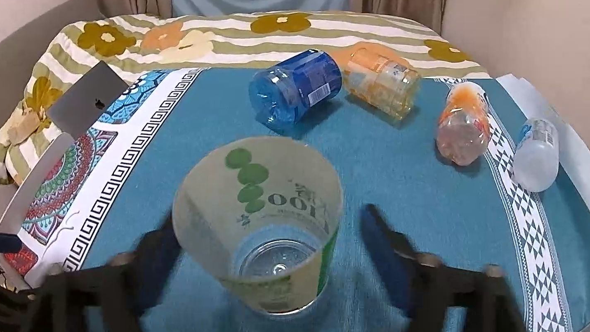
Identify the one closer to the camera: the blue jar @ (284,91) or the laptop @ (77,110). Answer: The blue jar.
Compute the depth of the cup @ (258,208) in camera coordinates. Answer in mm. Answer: Maybe 131 millimetres.
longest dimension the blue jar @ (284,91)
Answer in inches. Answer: Around 4.0 inches long.
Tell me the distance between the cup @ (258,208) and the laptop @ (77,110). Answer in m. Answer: About 0.655 metres.
